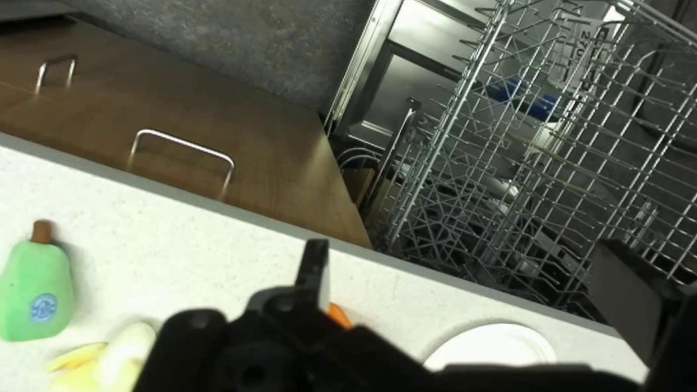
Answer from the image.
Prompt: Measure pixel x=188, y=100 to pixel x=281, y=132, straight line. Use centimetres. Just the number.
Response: 16.5

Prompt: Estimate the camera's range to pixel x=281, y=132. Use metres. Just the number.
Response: 0.881

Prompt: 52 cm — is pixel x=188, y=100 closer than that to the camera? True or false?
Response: false

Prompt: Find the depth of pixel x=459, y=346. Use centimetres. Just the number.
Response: 55.0

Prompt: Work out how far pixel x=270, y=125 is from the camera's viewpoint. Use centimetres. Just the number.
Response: 89.6

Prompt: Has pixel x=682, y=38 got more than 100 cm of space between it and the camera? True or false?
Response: false

